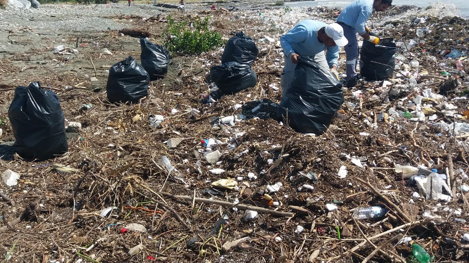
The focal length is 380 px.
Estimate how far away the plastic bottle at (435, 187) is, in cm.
306.4
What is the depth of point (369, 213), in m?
2.77
